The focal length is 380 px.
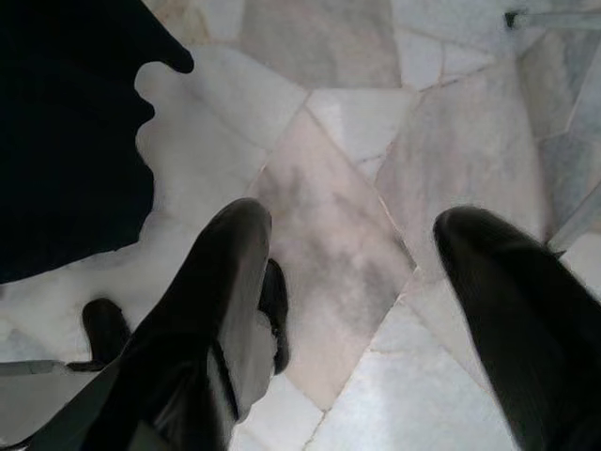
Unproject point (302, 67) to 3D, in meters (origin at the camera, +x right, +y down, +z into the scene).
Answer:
(0.002, -0.262, 0.640)

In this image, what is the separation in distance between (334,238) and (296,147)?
6.50 inches

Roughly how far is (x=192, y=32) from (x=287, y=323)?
52.7cm

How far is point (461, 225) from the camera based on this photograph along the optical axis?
92 mm

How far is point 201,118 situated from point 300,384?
48.1 cm

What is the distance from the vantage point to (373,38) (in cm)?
63.4

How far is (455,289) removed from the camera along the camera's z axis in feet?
0.302

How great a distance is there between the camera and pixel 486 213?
0.093 meters

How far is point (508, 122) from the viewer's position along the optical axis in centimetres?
62.0

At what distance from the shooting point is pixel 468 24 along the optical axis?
24.61 inches

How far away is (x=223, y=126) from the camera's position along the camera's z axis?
2.124 ft

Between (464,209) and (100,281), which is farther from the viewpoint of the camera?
(100,281)

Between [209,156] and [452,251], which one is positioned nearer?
[452,251]

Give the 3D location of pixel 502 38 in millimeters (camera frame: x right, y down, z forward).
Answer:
(332, -302, 621)

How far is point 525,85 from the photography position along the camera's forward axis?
24.31 inches

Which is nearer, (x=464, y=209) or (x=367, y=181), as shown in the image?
(x=464, y=209)

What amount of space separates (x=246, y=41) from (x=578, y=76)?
549 millimetres

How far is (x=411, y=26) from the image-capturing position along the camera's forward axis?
631 mm

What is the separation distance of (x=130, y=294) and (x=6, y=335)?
0.787 feet

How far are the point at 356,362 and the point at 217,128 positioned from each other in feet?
1.503

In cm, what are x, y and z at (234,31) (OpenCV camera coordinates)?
(-11.6, -32.8, 64.8)
